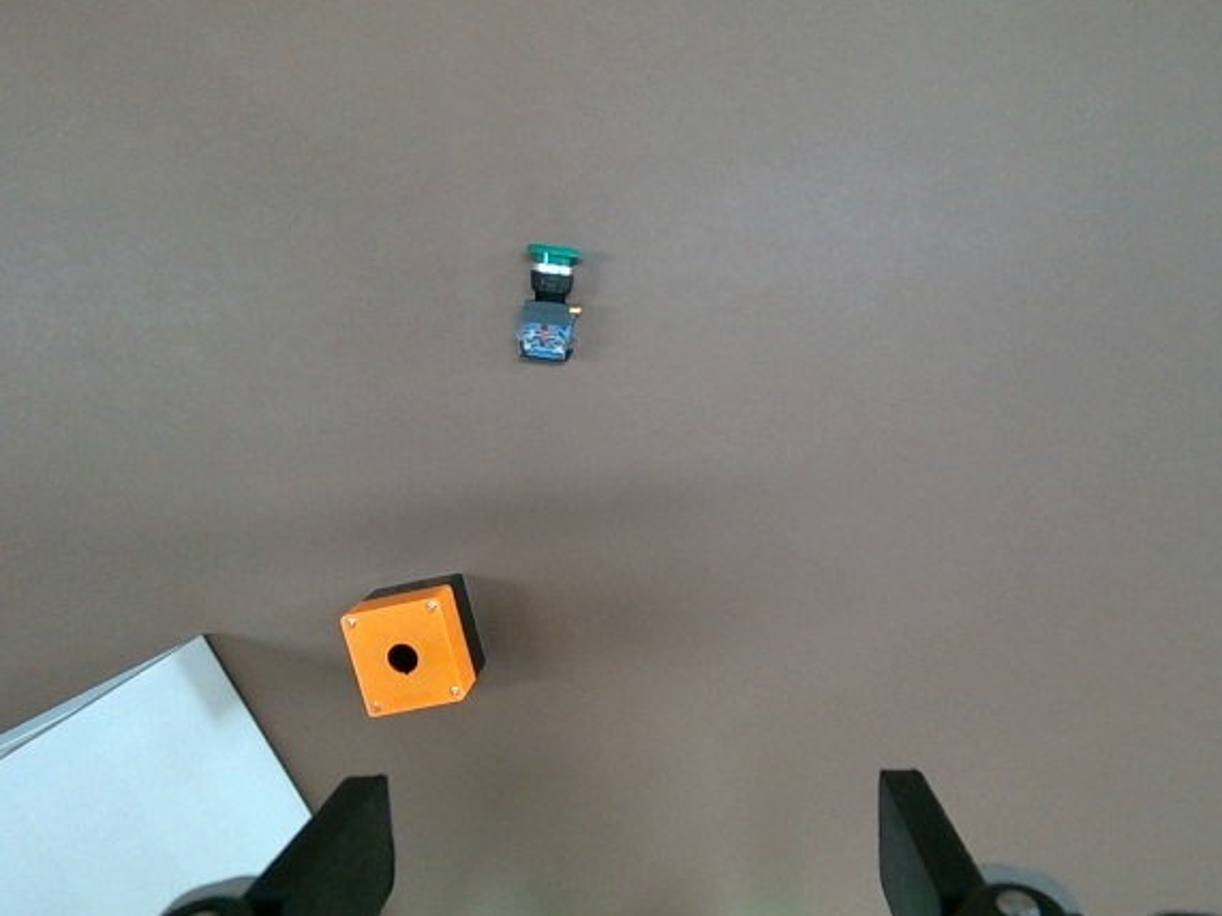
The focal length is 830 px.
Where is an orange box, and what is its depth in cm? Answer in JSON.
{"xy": [411, 636], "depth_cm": 57.8}
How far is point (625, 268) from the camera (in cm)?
59.3
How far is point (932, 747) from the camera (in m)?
0.66
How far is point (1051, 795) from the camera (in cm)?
66.7
